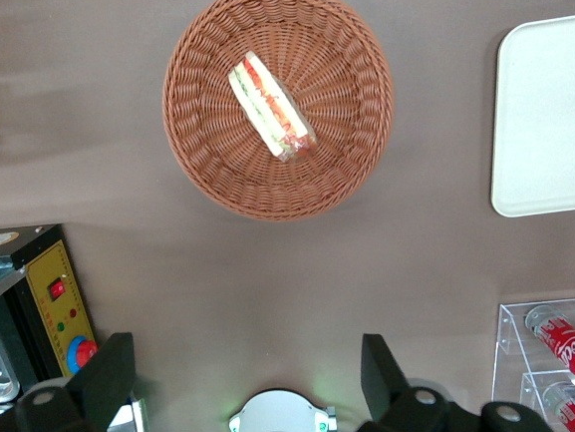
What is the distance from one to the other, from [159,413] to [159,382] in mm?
77

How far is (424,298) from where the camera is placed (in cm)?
64.4

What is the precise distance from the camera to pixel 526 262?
0.62 meters

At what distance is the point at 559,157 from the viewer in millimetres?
558

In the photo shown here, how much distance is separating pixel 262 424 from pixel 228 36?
0.61 m

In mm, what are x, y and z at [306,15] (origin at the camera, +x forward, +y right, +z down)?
(470, 23, -245)

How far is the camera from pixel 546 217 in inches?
23.28

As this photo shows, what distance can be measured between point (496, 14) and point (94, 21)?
1.719 ft

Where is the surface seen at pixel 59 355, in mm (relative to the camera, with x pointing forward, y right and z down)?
(567, -341, 209)

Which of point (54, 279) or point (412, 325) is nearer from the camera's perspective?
point (54, 279)

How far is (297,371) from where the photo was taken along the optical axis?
27.53 inches

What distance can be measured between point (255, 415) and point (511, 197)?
552 millimetres

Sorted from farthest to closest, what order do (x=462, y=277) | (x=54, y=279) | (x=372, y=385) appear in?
(x=462, y=277)
(x=54, y=279)
(x=372, y=385)

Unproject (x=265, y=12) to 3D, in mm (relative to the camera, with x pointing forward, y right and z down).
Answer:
(472, -27, -250)

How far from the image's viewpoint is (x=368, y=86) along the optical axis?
19.58 inches

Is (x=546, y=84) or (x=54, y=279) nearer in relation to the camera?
(x=546, y=84)

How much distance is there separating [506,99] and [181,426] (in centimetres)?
79.5

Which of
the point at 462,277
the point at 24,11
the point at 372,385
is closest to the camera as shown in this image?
the point at 372,385

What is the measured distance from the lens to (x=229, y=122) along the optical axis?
533 millimetres

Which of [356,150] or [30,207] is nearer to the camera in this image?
[356,150]

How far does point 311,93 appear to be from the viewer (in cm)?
51.4

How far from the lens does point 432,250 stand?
61.3 centimetres

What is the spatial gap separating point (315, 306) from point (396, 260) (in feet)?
0.50
